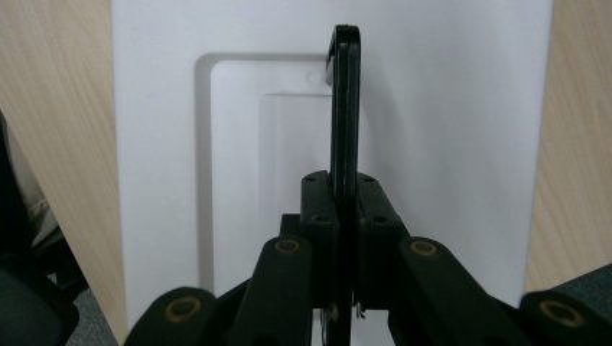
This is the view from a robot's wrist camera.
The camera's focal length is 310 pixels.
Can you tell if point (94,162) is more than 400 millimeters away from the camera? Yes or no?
No

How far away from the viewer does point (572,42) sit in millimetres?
246

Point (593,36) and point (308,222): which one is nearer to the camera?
point (308,222)

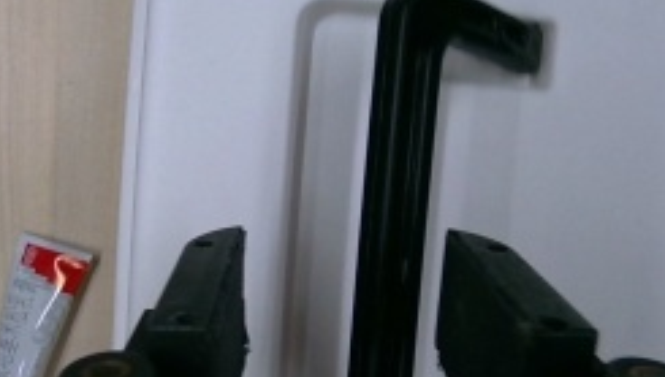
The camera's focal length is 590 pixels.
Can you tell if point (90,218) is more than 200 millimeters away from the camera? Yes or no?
Yes

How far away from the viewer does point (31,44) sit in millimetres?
258

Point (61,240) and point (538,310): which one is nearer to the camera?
point (538,310)

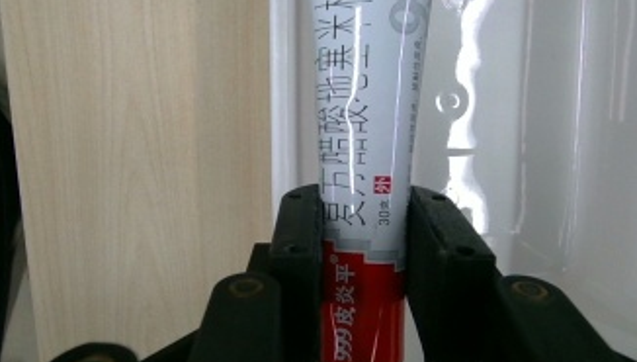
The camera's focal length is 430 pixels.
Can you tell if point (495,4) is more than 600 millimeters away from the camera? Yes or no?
No

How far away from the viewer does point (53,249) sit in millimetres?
250

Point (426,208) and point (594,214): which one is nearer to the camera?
point (426,208)

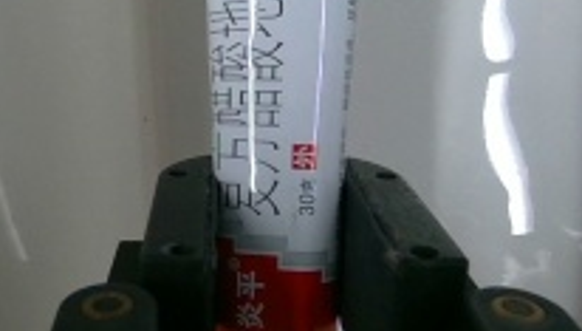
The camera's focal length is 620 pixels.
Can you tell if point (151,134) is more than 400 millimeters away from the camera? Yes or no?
No

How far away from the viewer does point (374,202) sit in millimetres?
90

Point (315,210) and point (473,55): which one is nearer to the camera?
point (315,210)

